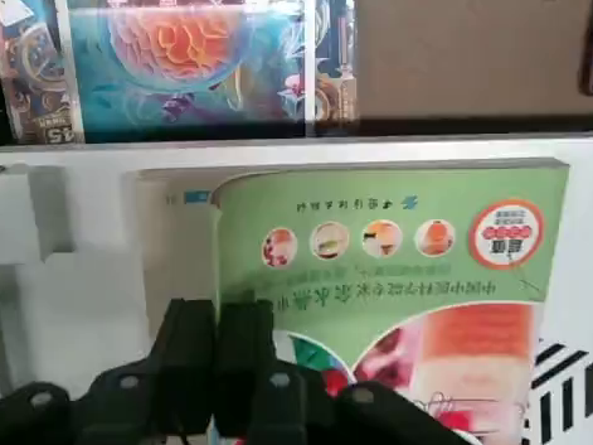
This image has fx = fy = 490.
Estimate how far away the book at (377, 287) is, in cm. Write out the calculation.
Real size ~ 17.1 cm
Endpoints: (144, 246), (540, 316)
Apparent size = sqrt((540 - 144)**2 + (316 - 246)**2) = 402 px
Depth = focal length * real size / apparent size = 490 * 17.1 / 402 = 20.8 cm
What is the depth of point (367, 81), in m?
0.305
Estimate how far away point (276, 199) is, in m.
0.191
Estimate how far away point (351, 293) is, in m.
0.204
